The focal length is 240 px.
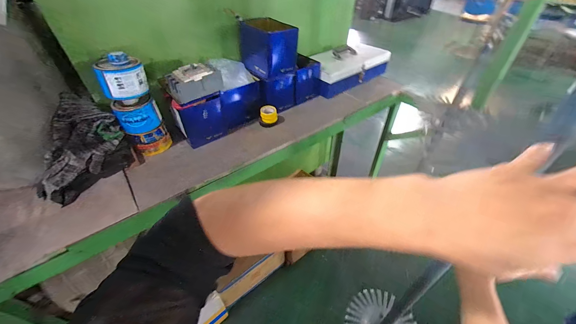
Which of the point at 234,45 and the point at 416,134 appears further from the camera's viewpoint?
the point at 416,134

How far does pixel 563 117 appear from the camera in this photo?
0.696 ft

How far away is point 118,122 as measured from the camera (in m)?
0.691

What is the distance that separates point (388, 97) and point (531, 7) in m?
0.480

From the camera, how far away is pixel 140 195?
0.662 metres

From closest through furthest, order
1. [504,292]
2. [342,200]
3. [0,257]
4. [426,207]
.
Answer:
1. [426,207]
2. [342,200]
3. [0,257]
4. [504,292]

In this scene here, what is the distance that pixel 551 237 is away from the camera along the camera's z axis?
139 mm

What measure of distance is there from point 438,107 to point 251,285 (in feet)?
4.195

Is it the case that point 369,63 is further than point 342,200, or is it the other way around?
point 369,63

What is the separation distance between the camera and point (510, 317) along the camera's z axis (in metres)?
1.335

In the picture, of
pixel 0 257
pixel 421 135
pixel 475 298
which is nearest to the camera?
pixel 475 298

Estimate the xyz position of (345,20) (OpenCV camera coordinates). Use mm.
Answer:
(276, -679, 1165)

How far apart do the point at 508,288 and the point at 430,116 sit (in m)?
1.138

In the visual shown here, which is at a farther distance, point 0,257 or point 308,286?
point 308,286

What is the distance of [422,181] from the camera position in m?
0.165

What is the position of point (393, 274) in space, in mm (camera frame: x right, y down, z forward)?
(502, 537, 1160)

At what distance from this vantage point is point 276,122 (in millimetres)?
861

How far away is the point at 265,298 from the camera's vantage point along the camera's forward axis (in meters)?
1.438

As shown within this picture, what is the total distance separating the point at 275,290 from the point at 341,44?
1.427 m

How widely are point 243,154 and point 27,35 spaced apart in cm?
67.9

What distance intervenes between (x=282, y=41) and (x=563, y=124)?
0.705 metres

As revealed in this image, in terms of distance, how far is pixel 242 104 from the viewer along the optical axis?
2.773ft

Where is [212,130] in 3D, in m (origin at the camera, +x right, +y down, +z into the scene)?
(-0.248, -0.102, 0.796)
